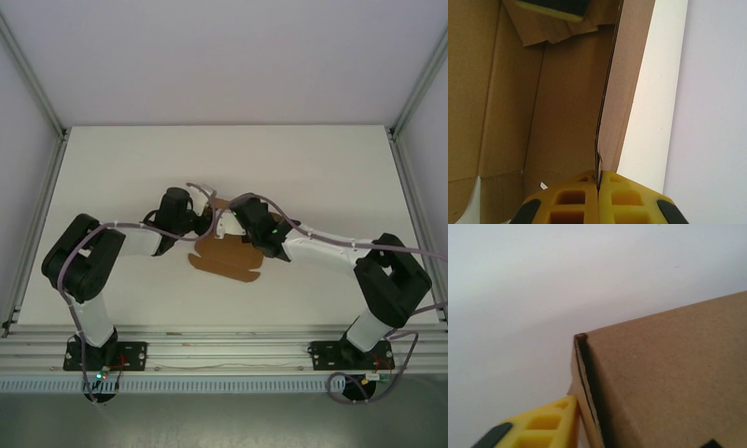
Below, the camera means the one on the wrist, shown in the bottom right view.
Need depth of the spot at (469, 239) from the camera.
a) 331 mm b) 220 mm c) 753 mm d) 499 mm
b
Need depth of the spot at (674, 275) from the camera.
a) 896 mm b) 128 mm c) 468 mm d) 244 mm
d
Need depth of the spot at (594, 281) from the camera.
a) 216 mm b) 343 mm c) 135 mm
a
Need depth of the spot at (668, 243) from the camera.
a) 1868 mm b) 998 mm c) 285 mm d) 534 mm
c
